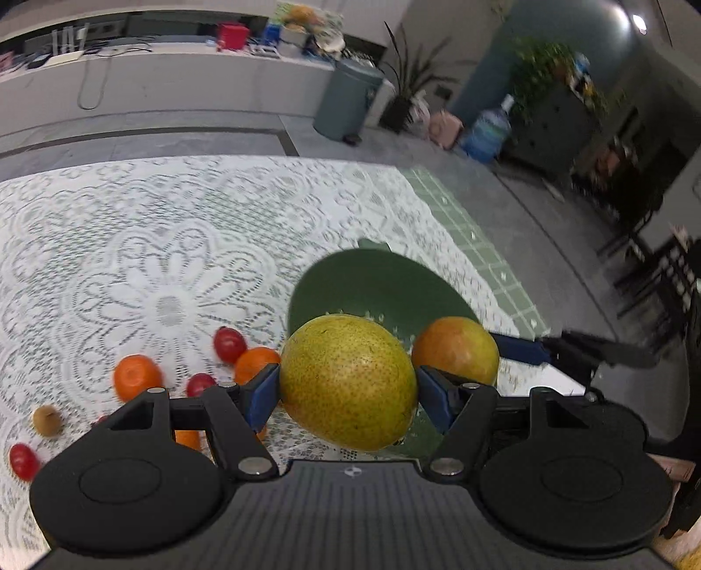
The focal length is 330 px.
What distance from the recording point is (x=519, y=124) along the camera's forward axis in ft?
7.096

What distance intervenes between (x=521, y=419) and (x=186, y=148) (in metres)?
1.402

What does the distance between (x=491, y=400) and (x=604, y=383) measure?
113 mm

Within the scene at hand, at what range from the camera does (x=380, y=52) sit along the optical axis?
163.2cm

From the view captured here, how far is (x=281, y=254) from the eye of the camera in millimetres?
381

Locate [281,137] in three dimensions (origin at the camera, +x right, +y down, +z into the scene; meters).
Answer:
(-0.331, -0.730, 1.395)

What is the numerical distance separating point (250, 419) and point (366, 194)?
47.8 cm

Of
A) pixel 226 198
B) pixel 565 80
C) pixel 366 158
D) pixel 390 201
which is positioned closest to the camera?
pixel 226 198

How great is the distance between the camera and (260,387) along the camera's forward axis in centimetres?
11.5

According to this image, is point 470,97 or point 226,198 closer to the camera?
point 226,198

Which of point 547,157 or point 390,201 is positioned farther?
point 547,157

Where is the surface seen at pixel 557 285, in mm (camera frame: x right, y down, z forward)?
(1148, -41, 1563)

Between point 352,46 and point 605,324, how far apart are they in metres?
2.295

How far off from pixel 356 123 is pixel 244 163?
4.087ft

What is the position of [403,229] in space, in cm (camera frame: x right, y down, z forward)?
(8.1, -9.9, 50.6)

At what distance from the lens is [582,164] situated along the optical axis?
3.396 m

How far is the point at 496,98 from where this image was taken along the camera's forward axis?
7.047ft

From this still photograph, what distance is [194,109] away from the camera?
1.290 m

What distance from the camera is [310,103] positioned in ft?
5.070

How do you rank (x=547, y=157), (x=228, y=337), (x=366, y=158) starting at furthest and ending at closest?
1. (x=547, y=157)
2. (x=366, y=158)
3. (x=228, y=337)

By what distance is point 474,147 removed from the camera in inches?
86.38

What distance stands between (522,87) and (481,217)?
1444 mm

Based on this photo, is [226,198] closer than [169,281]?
No
